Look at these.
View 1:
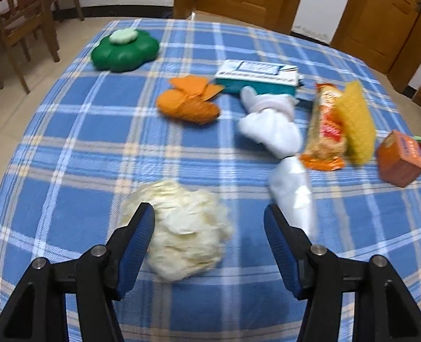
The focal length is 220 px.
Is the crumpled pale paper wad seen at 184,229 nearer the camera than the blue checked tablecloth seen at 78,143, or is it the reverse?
the crumpled pale paper wad

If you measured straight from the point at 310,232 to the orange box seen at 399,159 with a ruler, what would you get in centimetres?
14.6 centimeters

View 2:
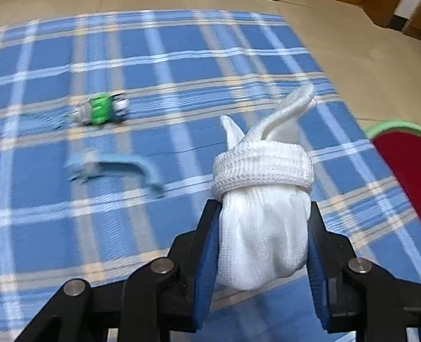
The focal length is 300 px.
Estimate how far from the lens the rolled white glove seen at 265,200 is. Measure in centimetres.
10.3 centimeters

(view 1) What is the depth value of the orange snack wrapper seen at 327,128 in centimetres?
19.2 centimeters

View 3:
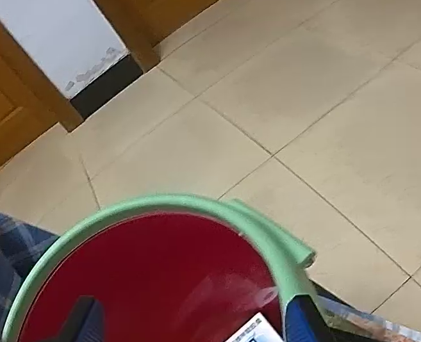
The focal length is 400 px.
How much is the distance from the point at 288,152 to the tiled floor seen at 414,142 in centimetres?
33.3 centimeters

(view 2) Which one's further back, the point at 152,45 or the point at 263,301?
the point at 152,45

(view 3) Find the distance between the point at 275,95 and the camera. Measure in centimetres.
122.1 centimeters

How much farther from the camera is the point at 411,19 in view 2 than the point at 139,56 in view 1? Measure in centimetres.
144.4 centimeters

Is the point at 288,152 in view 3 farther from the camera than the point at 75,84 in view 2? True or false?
true

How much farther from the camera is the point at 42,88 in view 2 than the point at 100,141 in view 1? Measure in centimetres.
6.2 centimeters

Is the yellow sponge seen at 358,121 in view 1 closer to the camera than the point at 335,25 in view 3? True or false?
true

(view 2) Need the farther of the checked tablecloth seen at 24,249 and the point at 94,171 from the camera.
the point at 94,171

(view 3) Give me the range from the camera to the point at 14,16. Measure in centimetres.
141.1 centimeters

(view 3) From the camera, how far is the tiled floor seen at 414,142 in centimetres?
84.7 centimeters

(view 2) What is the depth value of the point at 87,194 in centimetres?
20.7 centimeters

